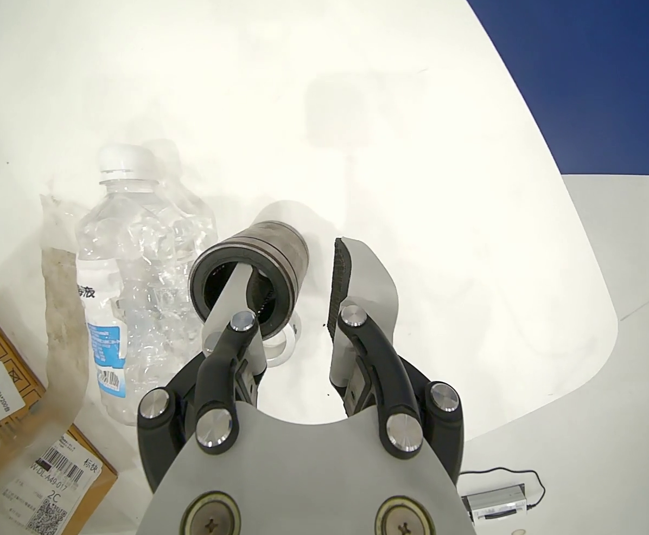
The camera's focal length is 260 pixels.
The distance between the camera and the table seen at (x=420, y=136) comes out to 16.2 cm.
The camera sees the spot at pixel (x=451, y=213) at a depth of 17.5 cm.
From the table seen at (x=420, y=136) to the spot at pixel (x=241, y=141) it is 11.8 cm.
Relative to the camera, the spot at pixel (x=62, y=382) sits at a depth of 24.0 cm.
